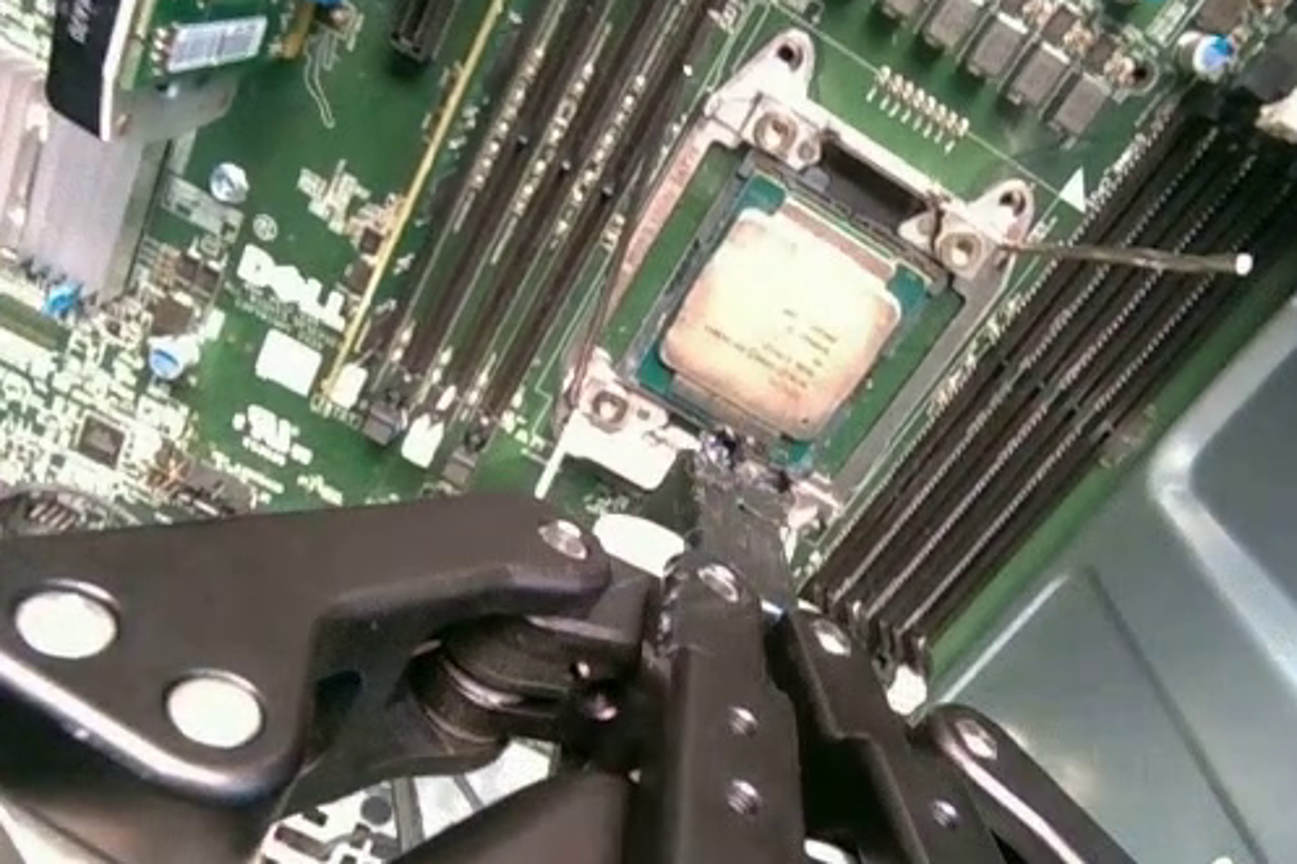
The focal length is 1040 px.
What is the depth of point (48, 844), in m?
0.065
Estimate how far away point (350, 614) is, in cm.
8.6
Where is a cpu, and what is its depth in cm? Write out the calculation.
Pixel: (778, 327)
Opposite edges: (734, 405), (837, 235)
Size in pixels = sqrt((837 - 734)**2 + (405 - 235)**2) = 199 px
Physical size ~ 4.3 cm
Distance = focal length * physical size / size in pixels = 1040 * 4.3 / 199 = 22.5 cm
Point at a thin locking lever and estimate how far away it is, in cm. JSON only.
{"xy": [1136, 257], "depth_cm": 17.2}
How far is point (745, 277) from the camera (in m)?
0.222
